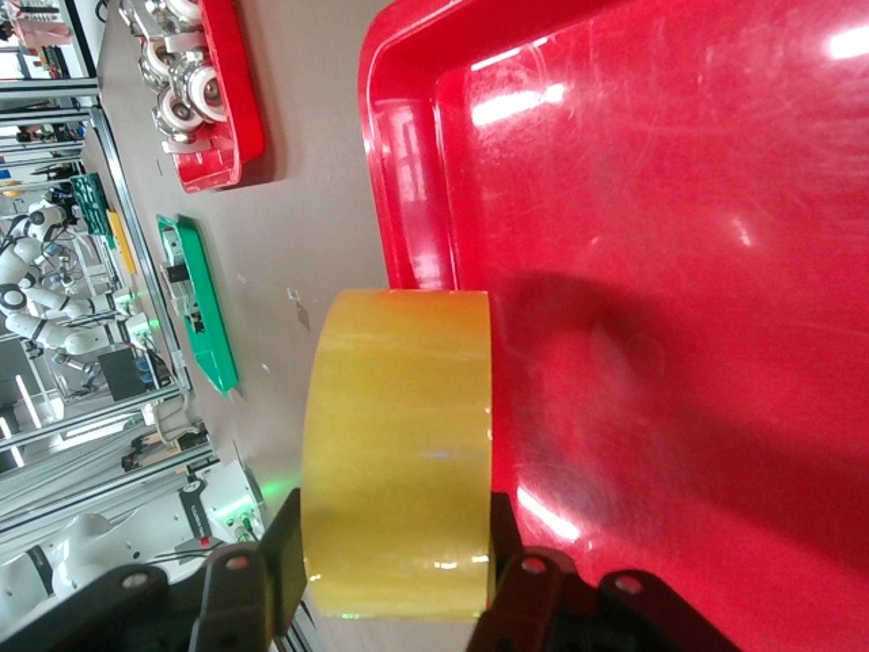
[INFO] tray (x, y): (x=652, y=272)
